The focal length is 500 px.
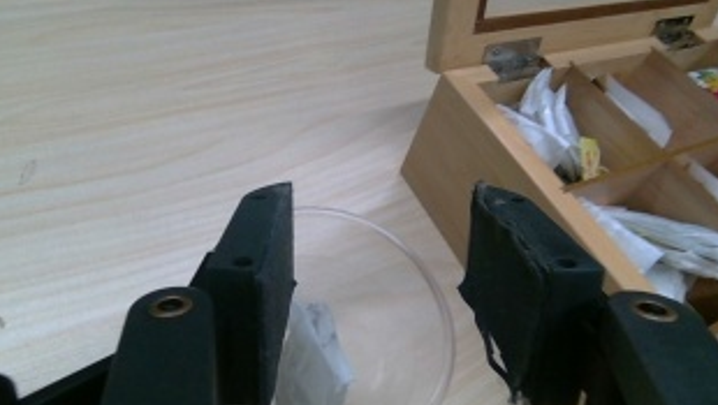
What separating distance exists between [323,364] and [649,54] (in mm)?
274

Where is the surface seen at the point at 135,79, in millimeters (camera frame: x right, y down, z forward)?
(-136, -75, 300)

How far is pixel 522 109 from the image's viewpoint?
0.245 m

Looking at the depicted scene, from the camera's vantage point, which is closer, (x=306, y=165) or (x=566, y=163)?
(x=566, y=163)

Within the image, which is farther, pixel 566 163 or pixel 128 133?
pixel 128 133

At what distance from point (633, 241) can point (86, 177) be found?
25.2 centimetres

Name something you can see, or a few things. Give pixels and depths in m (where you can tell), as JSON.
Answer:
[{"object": "cup", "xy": [418, 306]}, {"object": "white tea bag", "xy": [313, 376], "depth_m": 0.155}]

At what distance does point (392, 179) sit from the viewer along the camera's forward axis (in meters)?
0.295

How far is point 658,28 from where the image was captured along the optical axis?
31.3 centimetres

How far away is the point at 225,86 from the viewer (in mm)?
314

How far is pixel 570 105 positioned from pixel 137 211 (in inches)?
9.14

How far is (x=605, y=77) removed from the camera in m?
0.292

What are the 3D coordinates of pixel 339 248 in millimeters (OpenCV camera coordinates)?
(-6, 14, 153)

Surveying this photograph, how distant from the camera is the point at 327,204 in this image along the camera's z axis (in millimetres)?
273

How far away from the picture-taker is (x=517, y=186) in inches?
8.60

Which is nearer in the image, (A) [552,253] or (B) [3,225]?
(A) [552,253]

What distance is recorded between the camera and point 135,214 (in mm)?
243

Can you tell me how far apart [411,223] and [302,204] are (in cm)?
6.0
